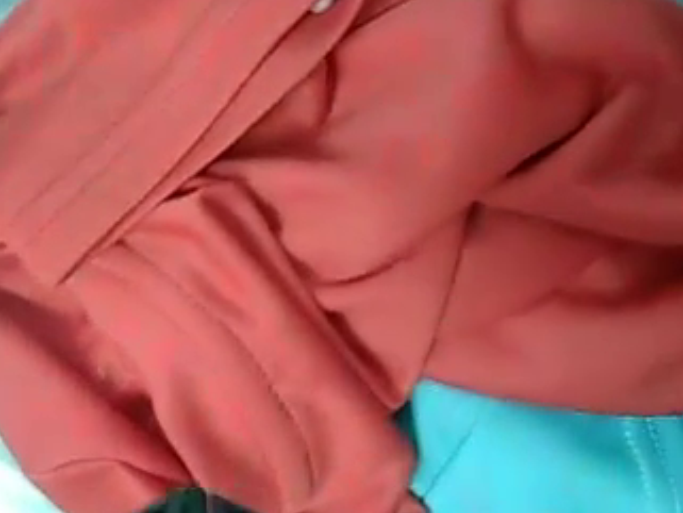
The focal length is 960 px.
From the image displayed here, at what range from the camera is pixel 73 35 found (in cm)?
25.1

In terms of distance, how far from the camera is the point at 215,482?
0.208 metres

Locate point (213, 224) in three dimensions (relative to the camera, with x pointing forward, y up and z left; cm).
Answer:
(21.2, 0.7, 2.8)

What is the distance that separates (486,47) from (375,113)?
0.028 m

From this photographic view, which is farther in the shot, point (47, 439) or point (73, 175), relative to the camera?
point (47, 439)

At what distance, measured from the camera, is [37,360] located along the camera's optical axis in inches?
9.68

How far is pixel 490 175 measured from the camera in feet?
0.706

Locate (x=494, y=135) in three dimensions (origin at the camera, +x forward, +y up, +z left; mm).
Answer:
(216, 26, -33)

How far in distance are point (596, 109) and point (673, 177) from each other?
0.023 m

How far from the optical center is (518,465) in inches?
9.34

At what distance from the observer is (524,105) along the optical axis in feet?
0.719

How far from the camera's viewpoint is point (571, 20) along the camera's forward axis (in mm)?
226

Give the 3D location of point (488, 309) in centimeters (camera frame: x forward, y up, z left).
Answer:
(22.1, -1.2, -3.3)

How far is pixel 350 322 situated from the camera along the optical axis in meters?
0.217

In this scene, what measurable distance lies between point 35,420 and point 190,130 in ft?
0.292

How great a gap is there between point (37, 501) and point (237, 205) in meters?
0.126

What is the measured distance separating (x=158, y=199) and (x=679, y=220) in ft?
0.382

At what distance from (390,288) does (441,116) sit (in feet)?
0.129

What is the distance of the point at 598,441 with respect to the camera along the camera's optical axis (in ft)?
0.779

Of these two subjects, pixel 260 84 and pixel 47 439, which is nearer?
pixel 260 84
